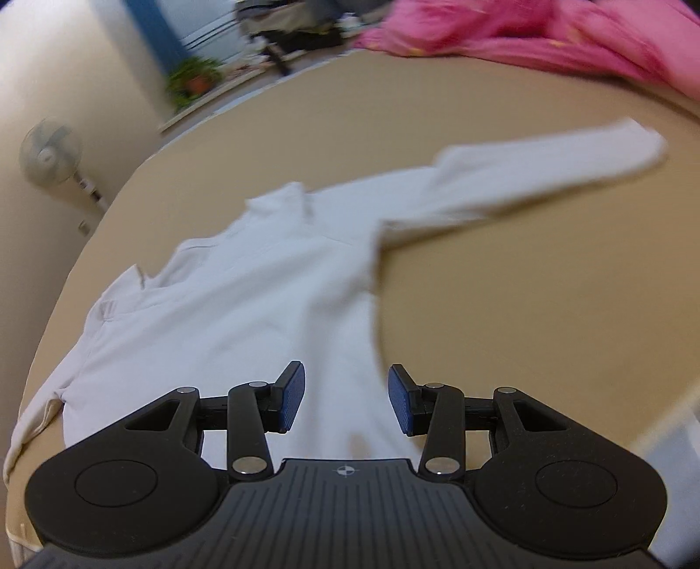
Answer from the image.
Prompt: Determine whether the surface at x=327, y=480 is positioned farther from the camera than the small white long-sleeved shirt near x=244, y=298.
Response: no

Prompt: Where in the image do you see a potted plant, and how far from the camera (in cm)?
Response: x=191, y=79, 175cm

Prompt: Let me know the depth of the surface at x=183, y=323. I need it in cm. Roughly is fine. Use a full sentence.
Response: Judging by eye, the surface at x=183, y=323 is 34cm from the camera.

